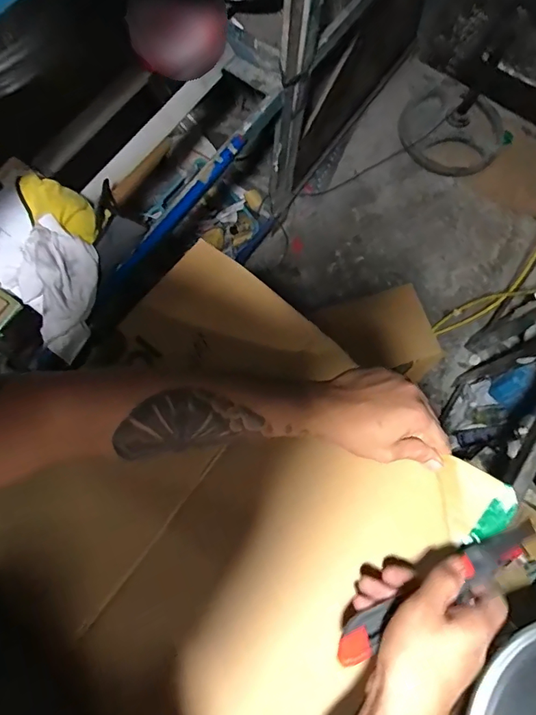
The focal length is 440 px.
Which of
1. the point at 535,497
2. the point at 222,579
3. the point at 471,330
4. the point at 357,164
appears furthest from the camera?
the point at 357,164

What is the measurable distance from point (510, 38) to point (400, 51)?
1.364 ft

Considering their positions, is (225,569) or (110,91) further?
(110,91)

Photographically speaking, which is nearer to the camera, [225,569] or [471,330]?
[225,569]

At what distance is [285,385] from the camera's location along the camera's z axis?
0.456 meters

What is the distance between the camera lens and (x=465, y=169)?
1923 mm

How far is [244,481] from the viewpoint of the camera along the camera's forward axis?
0.452 meters

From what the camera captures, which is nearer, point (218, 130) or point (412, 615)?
point (412, 615)

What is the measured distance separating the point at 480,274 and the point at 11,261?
1.663m

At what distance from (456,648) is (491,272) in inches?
69.02

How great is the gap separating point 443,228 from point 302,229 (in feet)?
1.971

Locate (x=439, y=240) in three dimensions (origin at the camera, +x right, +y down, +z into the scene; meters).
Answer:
(0.714, -0.491, 1.863)

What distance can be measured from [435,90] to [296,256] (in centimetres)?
105.1

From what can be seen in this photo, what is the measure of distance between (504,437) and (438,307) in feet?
1.812

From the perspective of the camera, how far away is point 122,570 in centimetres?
42.3

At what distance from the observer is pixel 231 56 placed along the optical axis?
3.605 feet

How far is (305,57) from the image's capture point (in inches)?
40.89

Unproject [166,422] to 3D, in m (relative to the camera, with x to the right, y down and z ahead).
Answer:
(-0.085, 0.054, 0.370)

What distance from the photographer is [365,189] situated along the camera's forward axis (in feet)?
6.286

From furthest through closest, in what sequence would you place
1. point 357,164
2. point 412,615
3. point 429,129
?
1. point 357,164
2. point 429,129
3. point 412,615

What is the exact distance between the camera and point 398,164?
1.952m

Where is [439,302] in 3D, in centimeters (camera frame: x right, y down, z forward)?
(67.7, -21.8, 176.2)

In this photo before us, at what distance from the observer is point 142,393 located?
365 mm
